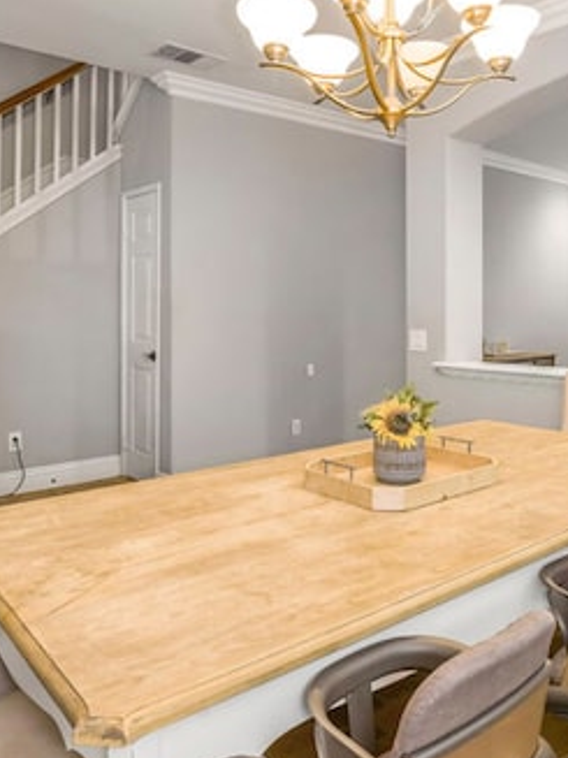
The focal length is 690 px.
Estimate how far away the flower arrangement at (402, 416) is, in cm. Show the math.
Edge pixels: (361, 416), (434, 416)
Real size ≈ 18.5 cm
Size in the image = 434 − 361 = 73 px
Distance = focal length × real size ÷ size in the image = 690 × 18.5 ÷ 73 = 174.9 cm
